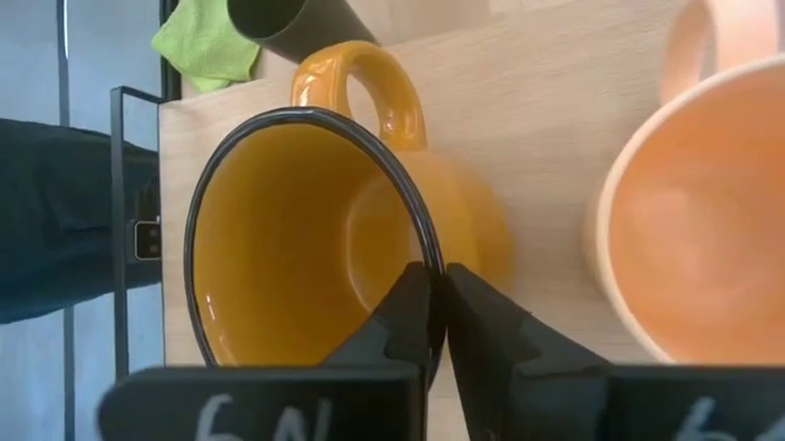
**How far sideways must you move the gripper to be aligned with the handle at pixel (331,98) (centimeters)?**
Left by 2.9 centimeters

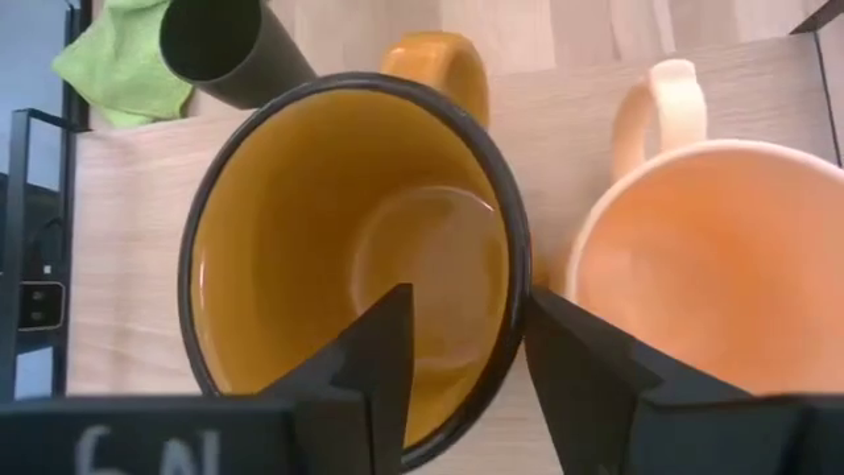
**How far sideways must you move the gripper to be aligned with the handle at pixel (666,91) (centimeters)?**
Right by 6.4 centimeters

